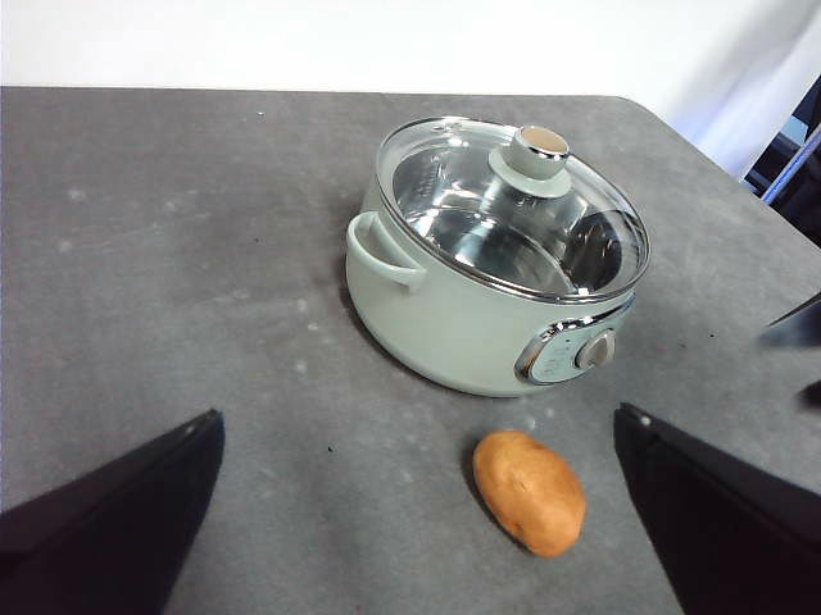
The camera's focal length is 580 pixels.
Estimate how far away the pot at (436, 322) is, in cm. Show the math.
Physical size: about 22.7 cm
Opposite edges: (362, 205), (629, 308)
Apparent size = sqrt((629 - 362)^2 + (308 - 205)^2) = 286 px
Depth = focal length * physical size / apparent size = 580 * 22.7 / 286 = 46.0 cm
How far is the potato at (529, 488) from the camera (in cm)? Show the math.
Physical size: about 6.5 cm
Opposite edges: (497, 522), (561, 457)
Apparent size = sqrt((561 - 497)^2 + (522 - 457)^2) = 91 px
Depth = focal length * physical size / apparent size = 580 * 6.5 / 91 = 41.4 cm
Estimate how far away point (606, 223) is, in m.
0.535
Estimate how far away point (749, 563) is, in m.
0.089
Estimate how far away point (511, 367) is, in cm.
44.8
